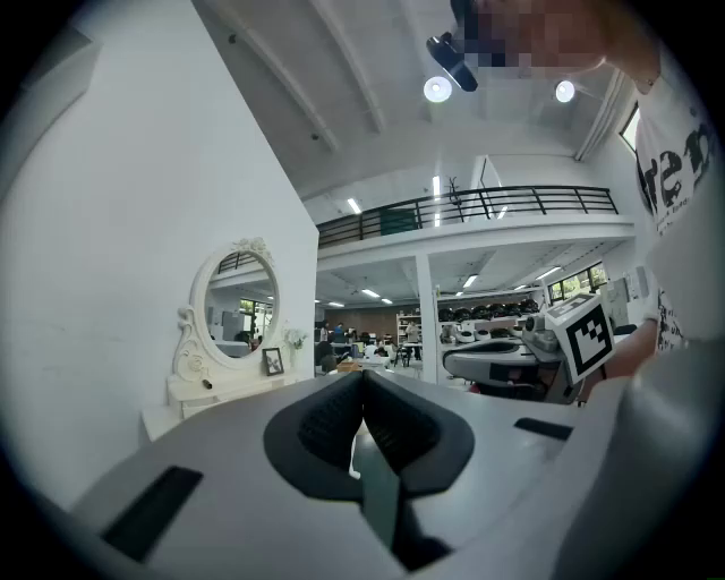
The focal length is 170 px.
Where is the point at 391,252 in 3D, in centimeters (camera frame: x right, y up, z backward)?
(58.1, 70.2, -337.8)

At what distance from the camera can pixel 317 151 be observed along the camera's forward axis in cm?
389.7

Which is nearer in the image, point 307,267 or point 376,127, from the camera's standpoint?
point 307,267

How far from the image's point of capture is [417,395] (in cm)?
7.2

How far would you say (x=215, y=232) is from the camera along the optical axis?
2.340ft

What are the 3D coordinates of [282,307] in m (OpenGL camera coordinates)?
(-0.552, -0.143, -1.122)

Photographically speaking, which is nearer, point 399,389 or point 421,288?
point 399,389

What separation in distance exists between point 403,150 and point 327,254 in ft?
11.237

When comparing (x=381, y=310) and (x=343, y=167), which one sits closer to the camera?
(x=343, y=167)

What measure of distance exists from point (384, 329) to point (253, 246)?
575.8cm

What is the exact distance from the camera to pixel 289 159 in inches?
158.33

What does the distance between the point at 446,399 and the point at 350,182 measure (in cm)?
561.0

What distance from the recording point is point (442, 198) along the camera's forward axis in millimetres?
3771

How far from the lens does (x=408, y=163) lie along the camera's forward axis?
404.0 cm

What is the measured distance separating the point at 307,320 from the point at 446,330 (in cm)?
275.1

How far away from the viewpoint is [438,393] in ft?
0.236

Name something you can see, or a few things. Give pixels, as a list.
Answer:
- oval mirror (232, 305)

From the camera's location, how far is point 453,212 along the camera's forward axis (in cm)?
366.4
